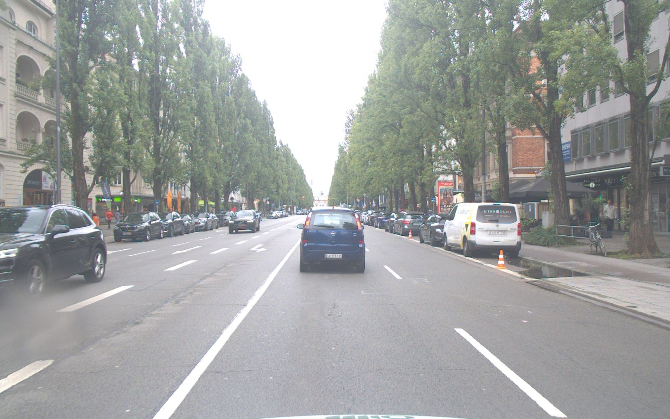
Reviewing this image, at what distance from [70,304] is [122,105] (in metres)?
30.0

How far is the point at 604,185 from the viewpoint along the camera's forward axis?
34904 millimetres

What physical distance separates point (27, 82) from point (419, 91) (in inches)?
1212

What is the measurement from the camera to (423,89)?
42803 millimetres

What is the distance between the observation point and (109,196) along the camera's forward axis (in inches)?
2475

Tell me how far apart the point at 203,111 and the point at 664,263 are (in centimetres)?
6219

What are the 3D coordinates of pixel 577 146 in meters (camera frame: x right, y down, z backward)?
(16.23, -3.90, -38.55)

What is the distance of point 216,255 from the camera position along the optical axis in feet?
63.9

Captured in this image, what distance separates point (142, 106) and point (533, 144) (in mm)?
34321

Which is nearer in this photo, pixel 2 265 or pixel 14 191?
pixel 2 265

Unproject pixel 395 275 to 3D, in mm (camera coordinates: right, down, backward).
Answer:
(1338, 1597, -13632)

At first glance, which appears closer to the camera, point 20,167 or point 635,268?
point 635,268

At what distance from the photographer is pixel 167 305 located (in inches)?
353

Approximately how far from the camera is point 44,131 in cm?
4461

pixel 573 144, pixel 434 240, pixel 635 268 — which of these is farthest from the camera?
pixel 573 144

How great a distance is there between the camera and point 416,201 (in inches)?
2570

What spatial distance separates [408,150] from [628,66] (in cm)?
3649

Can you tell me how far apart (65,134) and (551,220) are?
1283 inches

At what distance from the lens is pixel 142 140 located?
162ft

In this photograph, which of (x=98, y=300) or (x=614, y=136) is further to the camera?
(x=614, y=136)

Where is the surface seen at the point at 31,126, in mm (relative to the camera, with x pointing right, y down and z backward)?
(-24295, -5961, -44294)

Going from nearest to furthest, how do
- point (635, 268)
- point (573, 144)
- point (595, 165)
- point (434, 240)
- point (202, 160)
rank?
point (635, 268)
point (434, 240)
point (595, 165)
point (573, 144)
point (202, 160)

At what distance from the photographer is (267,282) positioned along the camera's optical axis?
1188 cm
